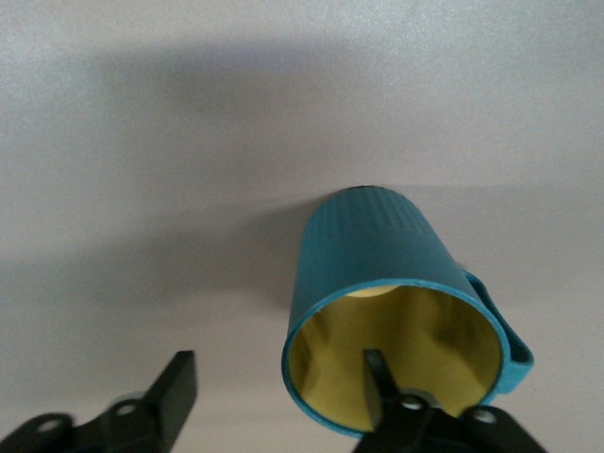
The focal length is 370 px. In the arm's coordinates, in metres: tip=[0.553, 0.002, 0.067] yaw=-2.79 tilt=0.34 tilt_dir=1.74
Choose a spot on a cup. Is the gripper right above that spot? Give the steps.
Cup: pixel (377, 255)
Going straight down, the gripper lands at: (293, 271)
Error right in the image: about 0.039 m
Error up in the image: about 0.056 m
Image right, in the arm's axes = (cos(yaw), sin(yaw)) = (cos(-2.79), sin(-2.79)) = (-0.939, -0.344)
Image up, in the arm's axes = (-sin(yaw), cos(yaw)) = (0.344, -0.939)
Move = error right * image right + error up * image up = 0.039 * (-0.939, -0.344) + 0.056 * (0.344, -0.939) = (-0.017, -0.066) m
New position = tip + move = (0.553, 0.002) + (-0.017, -0.066) = (0.536, -0.064) m
Distance to move = sqrt((-0.017)^2 + (-0.066)^2) = 0.068 m
Lined up (within 0.02 m)? 0.068 >= 0.02, so no
